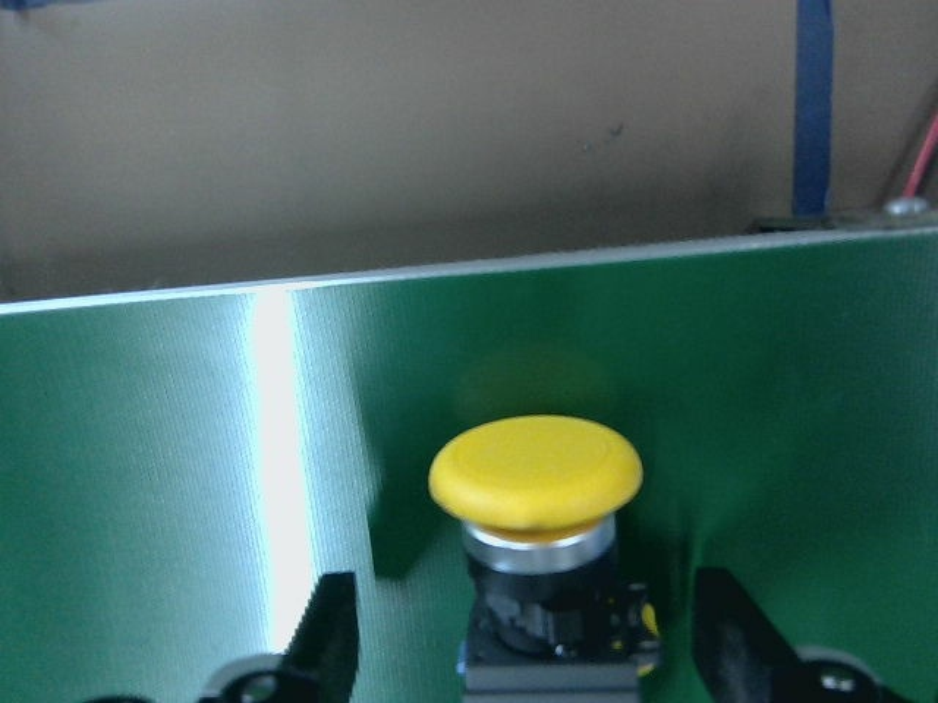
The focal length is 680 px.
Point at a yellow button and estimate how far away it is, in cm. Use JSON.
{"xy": [535, 472], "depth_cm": 13.0}
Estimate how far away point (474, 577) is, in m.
0.139
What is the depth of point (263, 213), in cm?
21.5
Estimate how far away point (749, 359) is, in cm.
14.2
